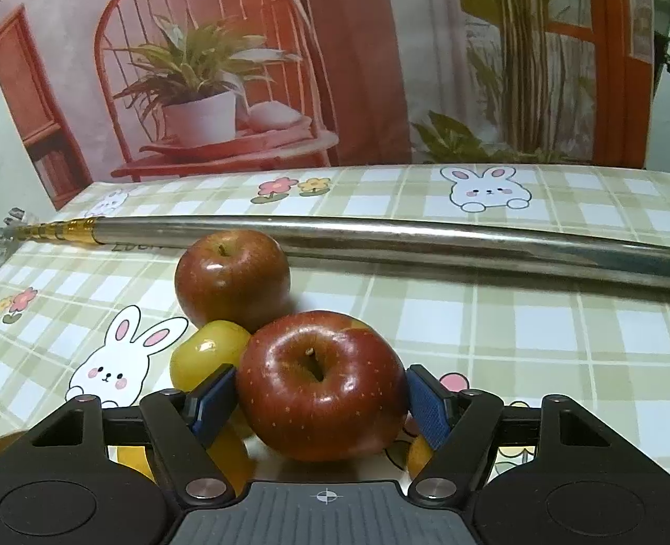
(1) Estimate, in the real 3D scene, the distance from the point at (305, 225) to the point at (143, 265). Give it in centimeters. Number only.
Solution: 16.1
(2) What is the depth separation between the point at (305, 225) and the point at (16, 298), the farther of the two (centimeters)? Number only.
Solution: 6.2
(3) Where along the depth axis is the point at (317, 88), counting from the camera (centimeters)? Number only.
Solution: 53.7
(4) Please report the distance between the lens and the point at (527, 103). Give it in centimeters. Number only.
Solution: 47.0
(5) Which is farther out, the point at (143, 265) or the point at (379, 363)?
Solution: point at (143, 265)
